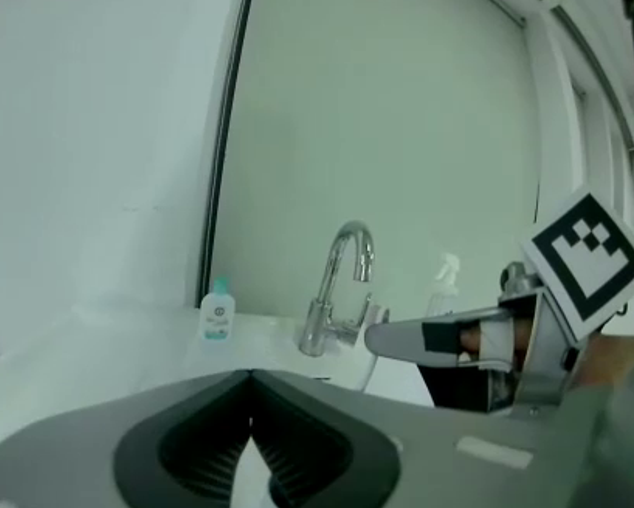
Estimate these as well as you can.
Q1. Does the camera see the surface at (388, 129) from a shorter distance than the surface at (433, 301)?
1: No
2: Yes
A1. 1

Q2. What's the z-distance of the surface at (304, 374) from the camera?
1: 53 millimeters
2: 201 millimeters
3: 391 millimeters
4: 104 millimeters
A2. 3

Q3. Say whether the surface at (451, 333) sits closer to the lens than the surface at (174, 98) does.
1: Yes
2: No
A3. 1

